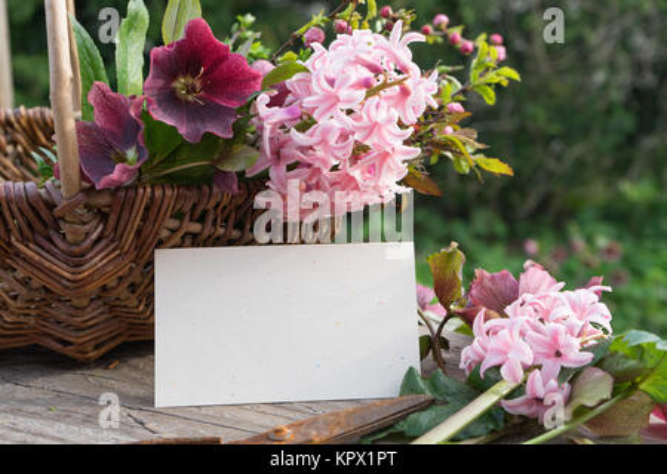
<question>How far is it from the flower stem at (467, 414) over to the hyacinth bloom cluster at (346, 119) (cm)? No need to be exact. Say it as you would aloud.</question>
<answer>Nineteen centimetres</answer>
<question>What's the z-distance of the blank white card at (283, 323) from the camera (cm)? No need to be exact. Say it as you would aloud.</question>
<answer>Sixty-eight centimetres</answer>
<question>The flower stem at (467, 414) — depth (cm)? No need to be exact. Say it as you would aloud.</question>
<answer>Sixty centimetres</answer>
